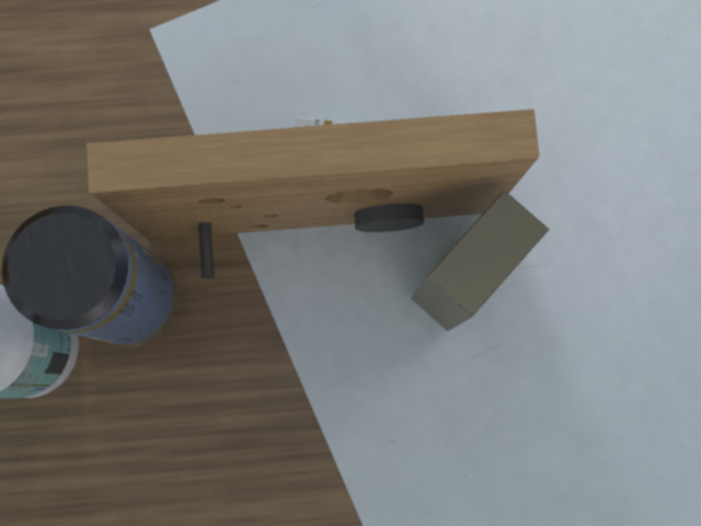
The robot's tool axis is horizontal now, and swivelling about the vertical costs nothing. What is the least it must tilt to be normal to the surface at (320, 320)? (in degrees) 90°.
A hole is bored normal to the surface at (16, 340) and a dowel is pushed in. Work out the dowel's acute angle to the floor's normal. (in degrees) 60°.
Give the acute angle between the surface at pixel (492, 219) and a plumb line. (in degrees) 90°.
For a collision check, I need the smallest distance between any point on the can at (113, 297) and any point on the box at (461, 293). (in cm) 12.9 cm.
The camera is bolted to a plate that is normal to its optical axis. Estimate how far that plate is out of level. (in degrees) 8°.
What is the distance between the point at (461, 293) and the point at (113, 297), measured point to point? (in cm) 15.3 cm.
